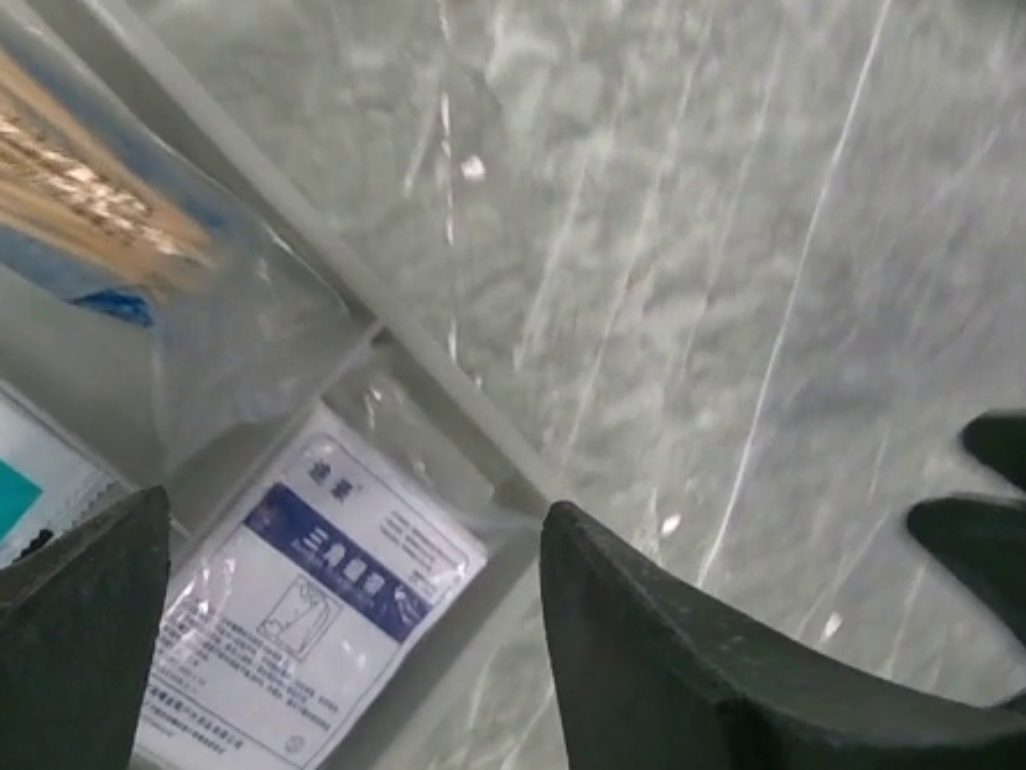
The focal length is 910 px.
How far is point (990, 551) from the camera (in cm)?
20.0
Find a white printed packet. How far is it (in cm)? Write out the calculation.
Pixel: (333, 563)
Edges: (165, 769), (407, 480)
Span in the image = √((407 − 165)² + (769 − 480)²) = 377 px
Actual span ≈ 9.2 cm
Distance from the camera = focal length × actual span ÷ span in the image = 910 × 9.2 ÷ 377 = 22.2 cm
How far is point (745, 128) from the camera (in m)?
0.30
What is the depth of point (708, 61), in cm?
28.7
